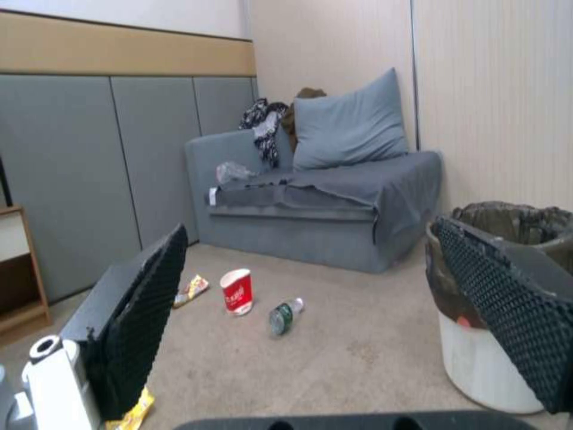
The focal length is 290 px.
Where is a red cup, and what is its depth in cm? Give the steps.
Location: (236, 282)
Opposite edges: (224, 294), (251, 290)
Apparent size = sqrt((251 - 224)**2 + (294 - 290)**2) = 27 px
Real size ~ 10.0 cm
Depth = focal length * real size / apparent size = 290 * 10.0 / 27 = 107.4 cm
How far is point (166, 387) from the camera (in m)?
0.73
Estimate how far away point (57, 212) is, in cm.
150.0
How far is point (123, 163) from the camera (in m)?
1.71
